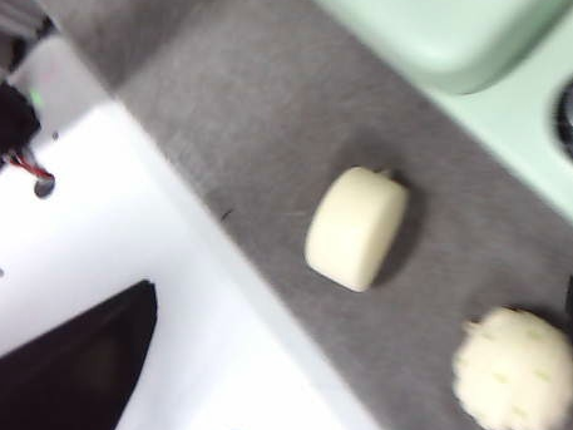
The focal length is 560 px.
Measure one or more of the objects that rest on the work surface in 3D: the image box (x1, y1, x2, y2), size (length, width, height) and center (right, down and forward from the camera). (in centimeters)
- pale yellow block: [305, 167, 409, 292], [6.1, 3.9, 3.7], [4.1, 0.7, 30.8] cm

